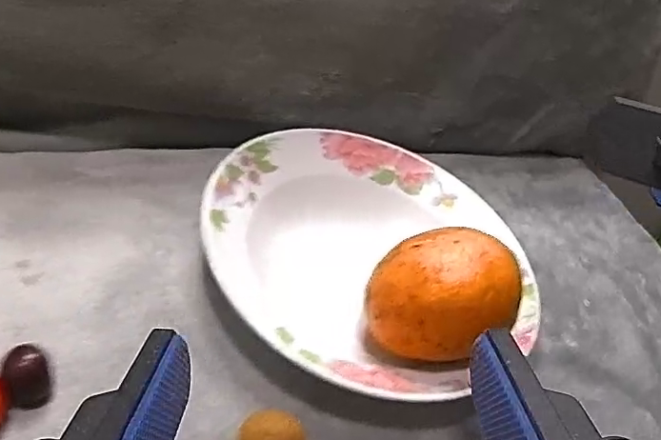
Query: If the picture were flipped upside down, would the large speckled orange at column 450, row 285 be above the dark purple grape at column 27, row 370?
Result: no
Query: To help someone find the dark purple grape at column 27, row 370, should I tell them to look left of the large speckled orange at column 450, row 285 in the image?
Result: yes
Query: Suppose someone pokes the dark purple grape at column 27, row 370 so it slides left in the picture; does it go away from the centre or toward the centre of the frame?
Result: away from the centre
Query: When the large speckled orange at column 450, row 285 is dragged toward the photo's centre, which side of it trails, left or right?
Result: right
